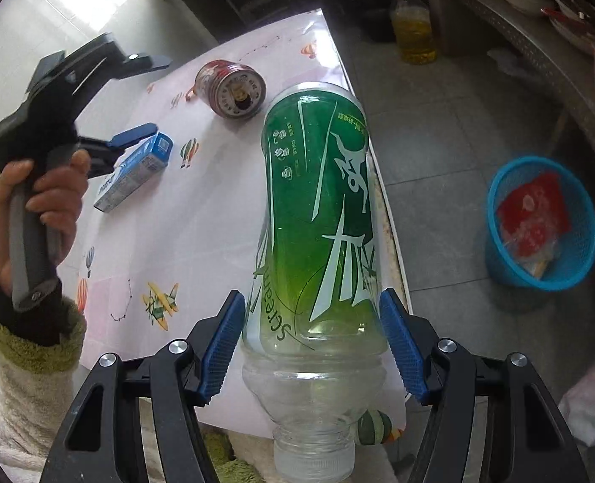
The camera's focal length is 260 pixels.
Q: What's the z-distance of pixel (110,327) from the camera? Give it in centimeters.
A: 24.8 cm.
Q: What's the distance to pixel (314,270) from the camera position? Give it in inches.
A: 3.7 in.
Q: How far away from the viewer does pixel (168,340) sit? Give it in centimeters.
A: 19.4 cm.
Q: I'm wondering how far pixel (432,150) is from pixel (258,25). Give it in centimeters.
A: 124.0 cm.
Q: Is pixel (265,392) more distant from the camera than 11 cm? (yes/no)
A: No.
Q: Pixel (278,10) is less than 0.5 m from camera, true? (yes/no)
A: No.
